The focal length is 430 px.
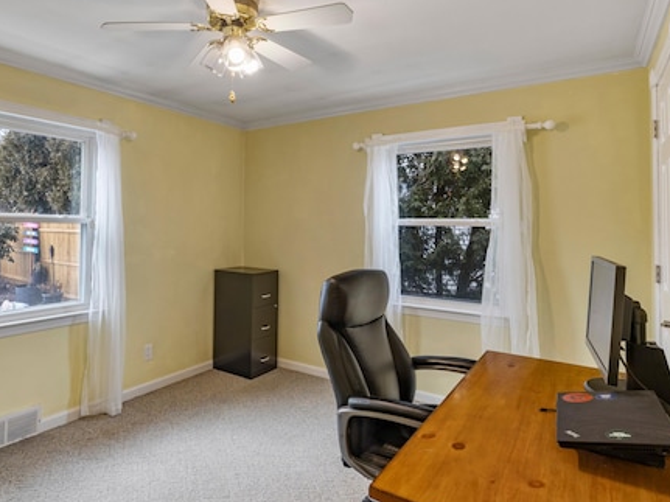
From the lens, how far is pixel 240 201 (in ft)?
14.1

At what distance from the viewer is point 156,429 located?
2799mm

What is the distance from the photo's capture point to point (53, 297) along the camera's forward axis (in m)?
2.84

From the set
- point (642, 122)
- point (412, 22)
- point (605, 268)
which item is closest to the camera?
point (605, 268)

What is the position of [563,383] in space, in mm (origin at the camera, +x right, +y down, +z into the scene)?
(866, 508, 1763)

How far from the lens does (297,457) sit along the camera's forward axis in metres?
2.56

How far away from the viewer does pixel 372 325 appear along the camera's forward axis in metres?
2.09

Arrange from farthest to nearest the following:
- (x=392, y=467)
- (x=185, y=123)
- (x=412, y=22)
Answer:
(x=185, y=123), (x=412, y=22), (x=392, y=467)

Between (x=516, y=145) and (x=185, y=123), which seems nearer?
(x=516, y=145)

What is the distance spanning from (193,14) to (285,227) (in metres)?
2.22

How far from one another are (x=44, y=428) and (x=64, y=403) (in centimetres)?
19

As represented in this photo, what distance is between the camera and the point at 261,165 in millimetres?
4193

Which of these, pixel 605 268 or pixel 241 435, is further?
pixel 241 435

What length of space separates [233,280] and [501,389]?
2.70 meters

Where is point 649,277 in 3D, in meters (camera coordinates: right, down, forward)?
(1.86, 0.16, 2.79)

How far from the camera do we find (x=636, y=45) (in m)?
2.59

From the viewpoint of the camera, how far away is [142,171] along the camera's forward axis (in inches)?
129

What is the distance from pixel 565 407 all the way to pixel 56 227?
305 centimetres

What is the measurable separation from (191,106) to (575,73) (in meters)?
2.84

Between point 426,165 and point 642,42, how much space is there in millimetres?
1441

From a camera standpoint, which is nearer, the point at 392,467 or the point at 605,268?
the point at 392,467

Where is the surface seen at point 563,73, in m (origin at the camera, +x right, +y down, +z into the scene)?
(1.45, -1.14, 2.94)

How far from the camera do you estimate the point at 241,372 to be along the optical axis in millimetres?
3842
